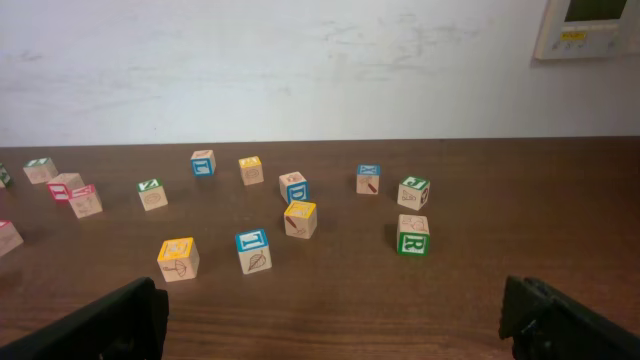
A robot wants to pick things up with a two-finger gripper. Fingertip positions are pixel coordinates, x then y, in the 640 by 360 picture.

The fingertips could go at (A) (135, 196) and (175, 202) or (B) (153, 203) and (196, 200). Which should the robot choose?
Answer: A

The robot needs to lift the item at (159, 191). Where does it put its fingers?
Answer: [[127, 207], [179, 192]]

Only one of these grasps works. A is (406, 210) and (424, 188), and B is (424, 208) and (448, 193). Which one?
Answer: A

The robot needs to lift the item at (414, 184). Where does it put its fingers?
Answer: [[394, 192], [433, 204]]

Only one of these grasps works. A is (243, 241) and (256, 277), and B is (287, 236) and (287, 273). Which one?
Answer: A

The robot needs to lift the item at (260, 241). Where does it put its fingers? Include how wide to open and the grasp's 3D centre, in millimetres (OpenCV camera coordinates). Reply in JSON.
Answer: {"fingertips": [[229, 263], [278, 250]], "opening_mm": 52, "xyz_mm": [-67, 84, 347]}

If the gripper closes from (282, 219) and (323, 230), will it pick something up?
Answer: Yes

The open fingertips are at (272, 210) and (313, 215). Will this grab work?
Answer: No

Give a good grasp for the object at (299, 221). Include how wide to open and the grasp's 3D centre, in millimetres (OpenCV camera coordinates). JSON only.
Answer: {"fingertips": [[281, 221], [323, 229]], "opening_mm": 54, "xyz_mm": [-18, 56, 393]}

